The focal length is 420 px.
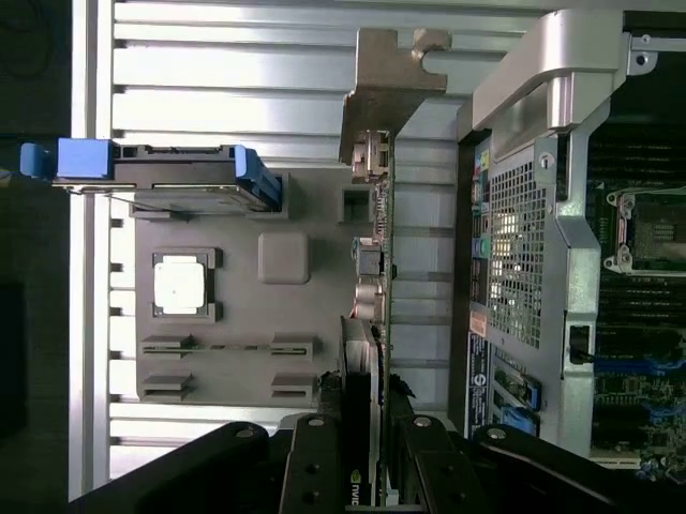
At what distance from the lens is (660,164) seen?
0.357 m

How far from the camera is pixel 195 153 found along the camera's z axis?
0.223 metres

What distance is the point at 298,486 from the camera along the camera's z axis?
0.077 metres

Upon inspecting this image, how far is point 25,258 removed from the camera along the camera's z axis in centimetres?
127.8

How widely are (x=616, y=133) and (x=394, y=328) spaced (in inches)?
9.98

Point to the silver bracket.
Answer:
[388,80]

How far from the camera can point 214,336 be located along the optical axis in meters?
0.375

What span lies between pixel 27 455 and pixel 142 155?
5.010 feet

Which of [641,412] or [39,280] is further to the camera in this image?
[39,280]

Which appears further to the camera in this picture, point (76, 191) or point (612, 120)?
point (612, 120)

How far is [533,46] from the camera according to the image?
22.3cm

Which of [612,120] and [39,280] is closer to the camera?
[612,120]

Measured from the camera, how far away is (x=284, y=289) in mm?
375

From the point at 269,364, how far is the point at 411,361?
12.7 centimetres

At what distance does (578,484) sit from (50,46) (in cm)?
165.1

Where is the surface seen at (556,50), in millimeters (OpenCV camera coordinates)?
(108, -106, 210)

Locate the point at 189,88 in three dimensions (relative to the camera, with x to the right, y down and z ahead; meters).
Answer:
(-0.137, -0.156, 0.377)

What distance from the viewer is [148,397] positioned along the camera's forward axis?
1.165ft
